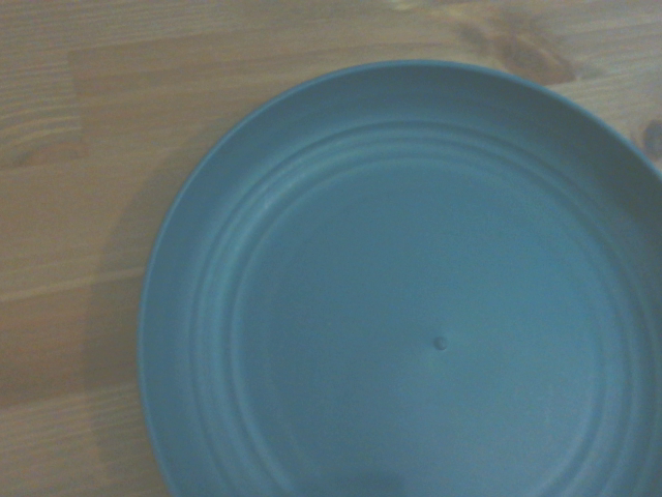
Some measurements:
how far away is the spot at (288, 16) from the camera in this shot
25.5 centimetres
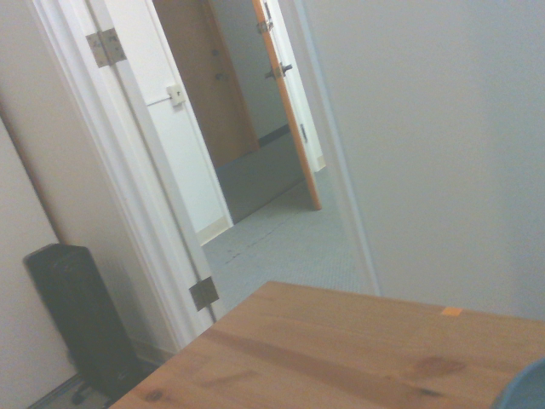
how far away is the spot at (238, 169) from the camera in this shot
557.2 centimetres
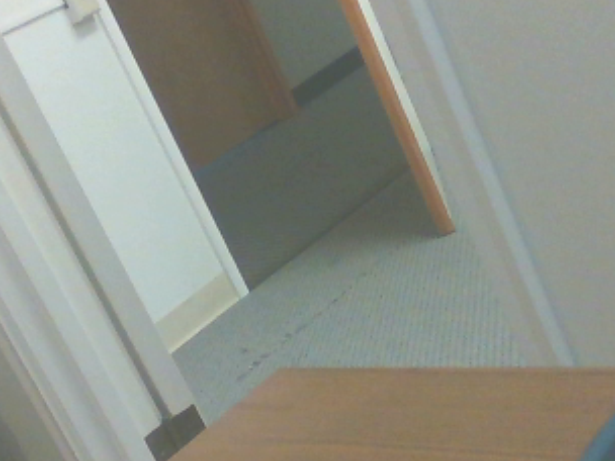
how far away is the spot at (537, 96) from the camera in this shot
102.3 centimetres
